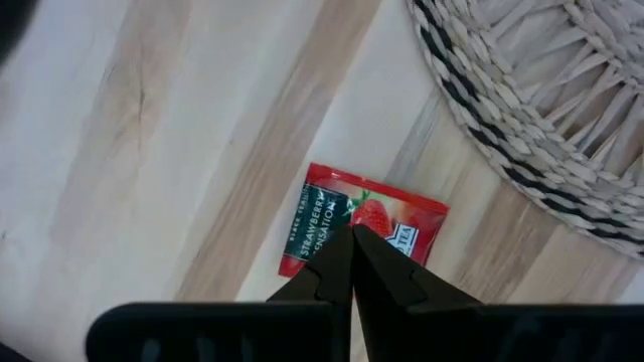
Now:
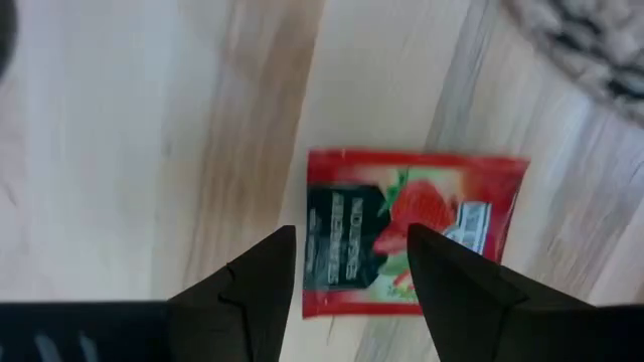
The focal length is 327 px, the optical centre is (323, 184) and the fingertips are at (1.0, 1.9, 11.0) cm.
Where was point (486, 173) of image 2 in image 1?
[418, 209]
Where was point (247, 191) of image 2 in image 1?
[268, 177]
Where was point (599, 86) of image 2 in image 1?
[503, 170]
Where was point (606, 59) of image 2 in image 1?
[506, 154]
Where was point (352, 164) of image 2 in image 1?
[336, 179]
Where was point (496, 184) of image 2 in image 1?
[424, 218]
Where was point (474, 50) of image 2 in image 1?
[425, 128]
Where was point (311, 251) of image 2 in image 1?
[295, 227]
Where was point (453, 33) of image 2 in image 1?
[414, 115]
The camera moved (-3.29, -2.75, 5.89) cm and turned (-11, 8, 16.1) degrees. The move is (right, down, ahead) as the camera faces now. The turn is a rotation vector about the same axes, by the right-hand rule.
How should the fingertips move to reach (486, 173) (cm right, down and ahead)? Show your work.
In image 1: (418, 209)
Lens distortion: small
Without the rotation = (418, 209) rotated by (11, -8, -16.1) degrees = (366, 126)
Shift in x = 366 - 486 = -120 px
Pixels from centre = 366 - 323 = 43 px
Depth = (focal length * move right - pixels from centre * move ahead) / shift = (327 * (-3.29) - 43 * 5.89) / (-120) = (-1075.83 - 253.27) / (-120) = -1329.1 / (-120) = 11.1 cm
Right of the camera = (x - centre x) * depth / focal length = (486 - 323) * 11.1 / 327 = 5.5 cm
Down from the camera = (y - centre y) * depth / focal length = (173 - 184) * 11.1 / 327 = -0.4 cm
From the fingertips = (right, down, depth) - fingertips = (5.5, -0.4, 11.1) - (1.0, 1.9, 11.0) = (4.5, -2.3, 0.1) cm
Between the fingers? no
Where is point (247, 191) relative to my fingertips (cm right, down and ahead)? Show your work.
In image 1: (268, 177)
Lens distortion: small
Without the rotation = (268, 177) rotated by (11, -8, -16.1) degrees = (210, 136)
Shift in y = 136 - 191 = -55 px
Pixels from centre = 136 - 184 = -48 px
Depth = (focal length * move down - pixels from centre * move ahead) / shift = (327 * (-2.75) - (-48) * 5.89) / (-55) = (-899.25 - (-282.72)) / (-55) = -616.53 / (-55) = 11.2 cm
Right of the camera = (x - centre x) * depth / focal length = (247 - 323) * 11.2 / 327 = -2.6 cm
Down from the camera = (y - centre y) * depth / focal length = (191 - 184) * 11.2 / 327 = 0.2 cm
From the fingertips = (right, down, depth) - fingertips = (-2.6, 0.2, 11.2) - (1.0, 1.9, 11.0) = (-3.6, -1.7, 0.2) cm
Between the fingers? maybe
